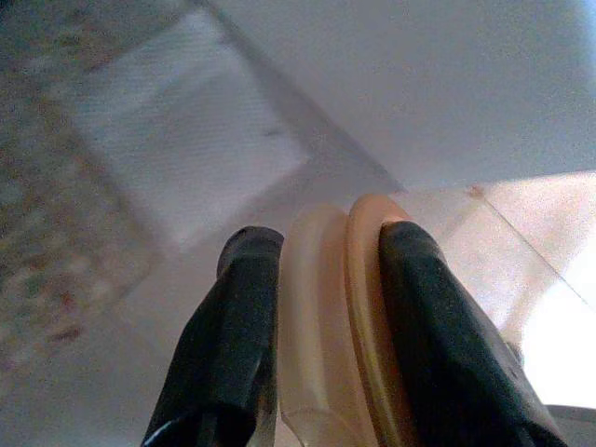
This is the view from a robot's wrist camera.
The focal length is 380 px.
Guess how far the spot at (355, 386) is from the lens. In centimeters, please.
About 6.2 centimeters

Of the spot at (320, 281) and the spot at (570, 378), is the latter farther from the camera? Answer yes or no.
Yes

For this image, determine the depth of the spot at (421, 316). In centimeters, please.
About 6.0 centimeters

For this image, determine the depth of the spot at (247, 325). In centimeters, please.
About 6.0 centimeters

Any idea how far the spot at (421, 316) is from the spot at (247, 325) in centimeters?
About 2.8 centimeters

